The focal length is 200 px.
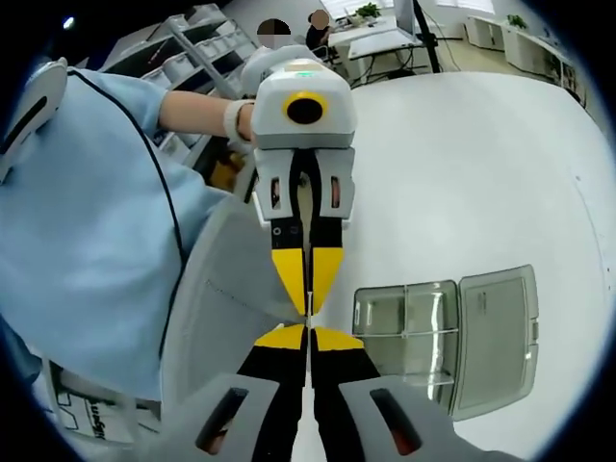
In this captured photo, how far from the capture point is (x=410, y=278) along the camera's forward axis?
9.54 inches

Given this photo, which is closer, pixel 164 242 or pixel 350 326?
pixel 164 242

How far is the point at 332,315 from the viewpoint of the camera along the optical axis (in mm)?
271

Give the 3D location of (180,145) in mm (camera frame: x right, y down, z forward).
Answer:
(-1036, -725, 1288)

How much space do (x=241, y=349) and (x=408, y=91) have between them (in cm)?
71.0

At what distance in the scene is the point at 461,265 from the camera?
0.698ft

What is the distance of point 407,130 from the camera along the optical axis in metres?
0.358

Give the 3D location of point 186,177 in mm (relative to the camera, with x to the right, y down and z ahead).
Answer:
(-178, -84, 249)

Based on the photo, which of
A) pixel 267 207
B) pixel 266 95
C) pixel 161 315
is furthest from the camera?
pixel 161 315

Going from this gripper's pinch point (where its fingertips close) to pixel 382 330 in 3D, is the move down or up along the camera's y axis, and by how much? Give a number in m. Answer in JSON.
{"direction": "down", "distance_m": 0.060}

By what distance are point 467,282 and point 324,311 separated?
7.69 inches

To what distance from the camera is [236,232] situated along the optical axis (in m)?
0.273

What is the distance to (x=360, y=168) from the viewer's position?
36.9 centimetres

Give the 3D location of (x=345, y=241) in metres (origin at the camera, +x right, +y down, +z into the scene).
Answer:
(0.057, 0.009, 0.316)

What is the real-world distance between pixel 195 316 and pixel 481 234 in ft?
1.344

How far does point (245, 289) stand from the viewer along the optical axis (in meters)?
0.274

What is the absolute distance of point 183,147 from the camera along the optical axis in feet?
4.309

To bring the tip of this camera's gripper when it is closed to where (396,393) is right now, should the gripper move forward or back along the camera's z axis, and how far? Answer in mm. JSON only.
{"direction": "back", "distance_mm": 79}

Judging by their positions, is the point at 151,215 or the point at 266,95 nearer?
the point at 266,95

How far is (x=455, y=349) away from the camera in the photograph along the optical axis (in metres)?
0.149

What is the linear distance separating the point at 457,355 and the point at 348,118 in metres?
0.243

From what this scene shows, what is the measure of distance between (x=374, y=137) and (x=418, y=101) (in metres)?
0.189

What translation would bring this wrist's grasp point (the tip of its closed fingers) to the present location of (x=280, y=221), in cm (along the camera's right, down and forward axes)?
(-2.4, -7.2, 2.0)

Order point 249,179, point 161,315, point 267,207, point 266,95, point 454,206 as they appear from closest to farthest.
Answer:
point 266,95 → point 267,207 → point 161,315 → point 454,206 → point 249,179

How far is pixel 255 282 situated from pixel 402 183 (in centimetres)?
28.5

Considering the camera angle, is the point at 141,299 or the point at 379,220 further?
the point at 379,220

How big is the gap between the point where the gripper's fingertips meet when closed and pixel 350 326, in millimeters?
149
